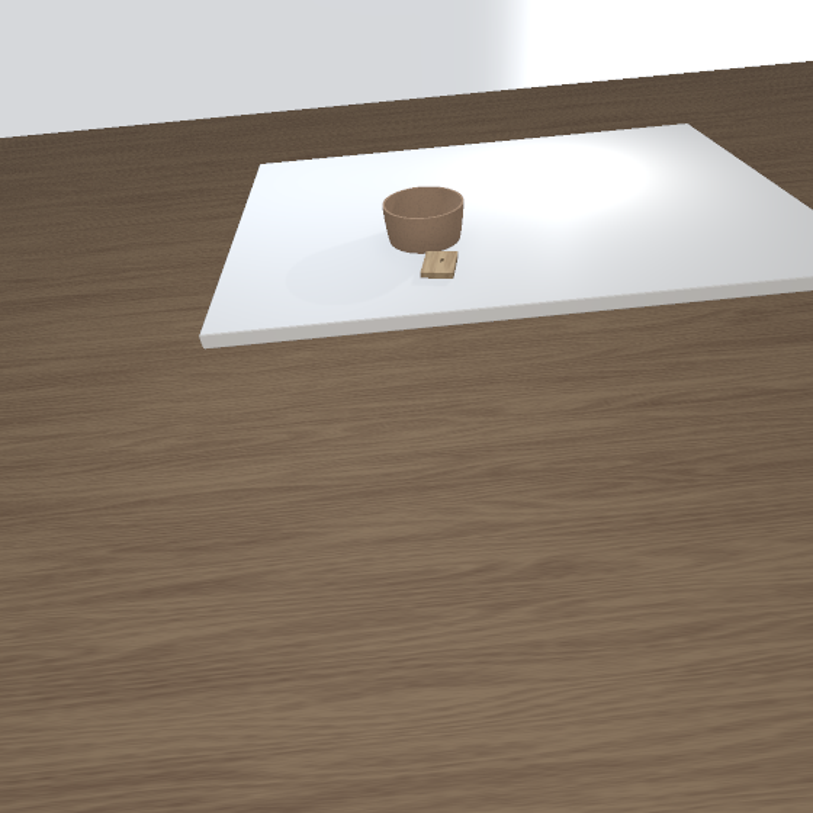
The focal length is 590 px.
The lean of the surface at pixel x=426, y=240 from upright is 7 degrees.
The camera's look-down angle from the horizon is 41 degrees.
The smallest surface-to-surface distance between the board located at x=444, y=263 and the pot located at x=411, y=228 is 1.1 centimetres.
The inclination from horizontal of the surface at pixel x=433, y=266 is 2 degrees.
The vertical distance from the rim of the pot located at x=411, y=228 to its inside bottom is 7.2 centimetres.
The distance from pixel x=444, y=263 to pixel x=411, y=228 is 10.1 centimetres.
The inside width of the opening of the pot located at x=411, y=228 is 15.6 centimetres.
